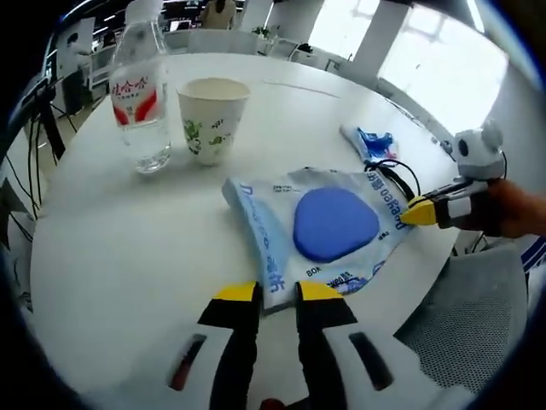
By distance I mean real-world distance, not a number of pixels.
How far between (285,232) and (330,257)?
0.148ft

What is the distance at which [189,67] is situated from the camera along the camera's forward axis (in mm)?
419

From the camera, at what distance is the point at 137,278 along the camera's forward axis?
0.325 feet

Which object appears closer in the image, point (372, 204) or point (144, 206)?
point (144, 206)

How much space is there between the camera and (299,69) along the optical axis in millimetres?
700

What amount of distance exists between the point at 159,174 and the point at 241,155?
9.9cm

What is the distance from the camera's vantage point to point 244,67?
19.58 inches

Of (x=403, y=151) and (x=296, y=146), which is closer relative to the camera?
(x=296, y=146)

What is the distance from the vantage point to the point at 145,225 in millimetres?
126

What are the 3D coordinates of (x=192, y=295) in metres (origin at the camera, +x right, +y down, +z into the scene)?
(-0.062, 0.067, 0.108)

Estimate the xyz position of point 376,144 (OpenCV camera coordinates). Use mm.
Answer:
(194, -116, 303)

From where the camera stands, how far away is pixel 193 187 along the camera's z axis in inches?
6.40

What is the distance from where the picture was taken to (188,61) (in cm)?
49.1

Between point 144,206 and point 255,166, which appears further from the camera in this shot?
point 255,166

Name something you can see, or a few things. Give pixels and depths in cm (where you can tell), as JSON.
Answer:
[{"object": "open paper cup", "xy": [211, 115], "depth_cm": 13.2}, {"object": "water bottle", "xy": [138, 98]}, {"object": "round white table", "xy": [111, 248]}, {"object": "clear packet", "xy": [320, 231]}]

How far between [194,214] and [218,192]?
34 millimetres

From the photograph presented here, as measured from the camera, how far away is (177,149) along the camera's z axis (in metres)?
0.186

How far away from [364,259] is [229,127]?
18.2 cm
